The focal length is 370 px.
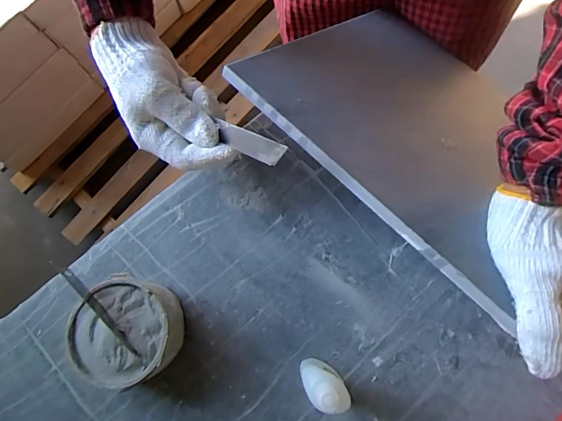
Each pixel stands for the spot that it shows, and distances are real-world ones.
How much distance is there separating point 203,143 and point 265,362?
0.642ft

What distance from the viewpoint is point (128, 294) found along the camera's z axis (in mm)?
305

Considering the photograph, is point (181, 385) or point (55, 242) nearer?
point (181, 385)

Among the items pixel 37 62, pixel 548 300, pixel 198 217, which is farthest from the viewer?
pixel 37 62

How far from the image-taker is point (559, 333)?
230mm

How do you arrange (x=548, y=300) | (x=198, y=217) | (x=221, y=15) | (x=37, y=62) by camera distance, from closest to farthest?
(x=548, y=300) → (x=198, y=217) → (x=37, y=62) → (x=221, y=15)

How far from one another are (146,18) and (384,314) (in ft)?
1.073

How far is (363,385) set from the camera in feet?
1.022

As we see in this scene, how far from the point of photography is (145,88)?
0.282 metres

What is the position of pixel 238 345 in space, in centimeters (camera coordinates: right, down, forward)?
(-3.8, 12.0, 32.7)

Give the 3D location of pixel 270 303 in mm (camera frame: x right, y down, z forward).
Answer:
(-9, 85, 334)

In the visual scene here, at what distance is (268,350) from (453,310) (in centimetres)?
16.5

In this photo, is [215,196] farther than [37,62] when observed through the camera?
No

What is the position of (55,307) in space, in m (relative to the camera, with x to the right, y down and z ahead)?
(-0.217, 0.094, 0.354)

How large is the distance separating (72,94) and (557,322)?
1.141 metres

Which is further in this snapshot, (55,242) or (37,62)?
(55,242)

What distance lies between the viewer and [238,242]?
349mm

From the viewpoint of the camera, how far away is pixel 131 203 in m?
0.955

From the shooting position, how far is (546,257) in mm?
243

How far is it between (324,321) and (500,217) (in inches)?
6.47

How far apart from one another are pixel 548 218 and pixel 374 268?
0.137 meters

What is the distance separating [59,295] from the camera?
1.170 feet

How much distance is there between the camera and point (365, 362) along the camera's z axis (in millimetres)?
316
